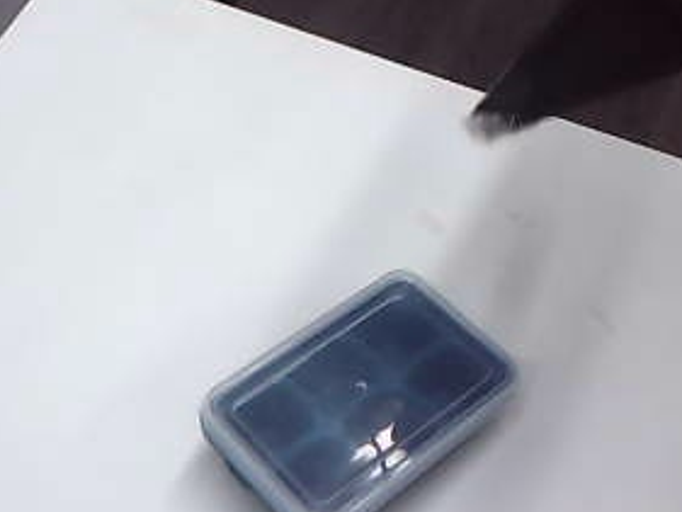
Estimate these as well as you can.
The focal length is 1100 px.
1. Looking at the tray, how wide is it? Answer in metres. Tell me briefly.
I'd put it at 0.068 m.
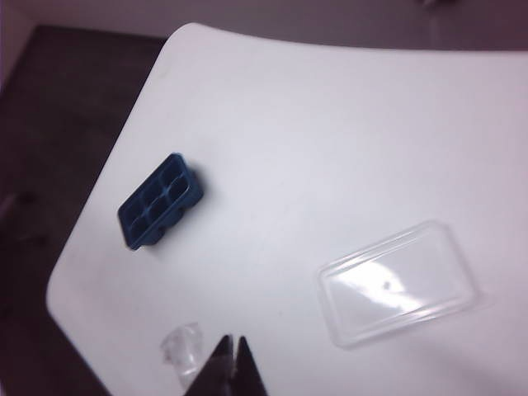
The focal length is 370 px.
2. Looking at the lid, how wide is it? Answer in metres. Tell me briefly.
I'd put it at 0.066 m.
